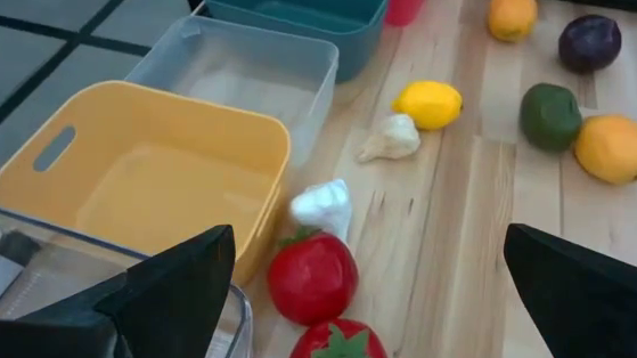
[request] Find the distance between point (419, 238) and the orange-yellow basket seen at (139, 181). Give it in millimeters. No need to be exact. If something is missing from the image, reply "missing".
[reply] 276 mm
